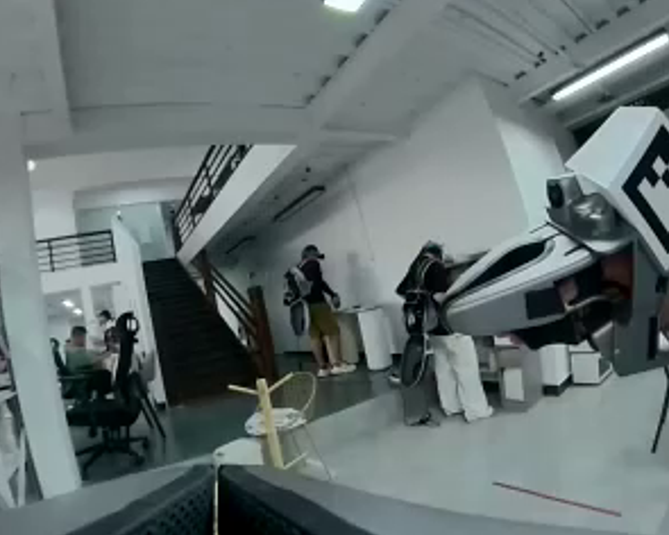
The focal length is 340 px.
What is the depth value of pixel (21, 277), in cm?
145

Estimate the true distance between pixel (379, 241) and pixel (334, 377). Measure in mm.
1683

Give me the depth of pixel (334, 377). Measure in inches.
153

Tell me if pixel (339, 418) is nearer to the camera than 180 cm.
no

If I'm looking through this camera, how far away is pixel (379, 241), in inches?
169

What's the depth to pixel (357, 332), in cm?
451

